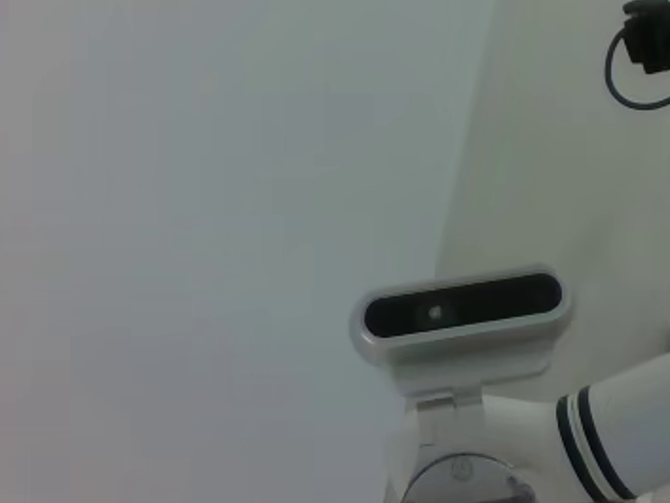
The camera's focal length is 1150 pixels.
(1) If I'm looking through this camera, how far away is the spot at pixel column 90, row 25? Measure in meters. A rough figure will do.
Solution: About 0.92 m
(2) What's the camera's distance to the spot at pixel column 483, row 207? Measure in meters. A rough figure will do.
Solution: About 1.81 m
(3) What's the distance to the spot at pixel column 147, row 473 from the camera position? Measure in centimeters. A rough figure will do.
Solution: About 88 cm
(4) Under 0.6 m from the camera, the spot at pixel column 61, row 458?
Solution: No
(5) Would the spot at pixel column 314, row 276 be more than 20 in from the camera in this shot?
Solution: Yes
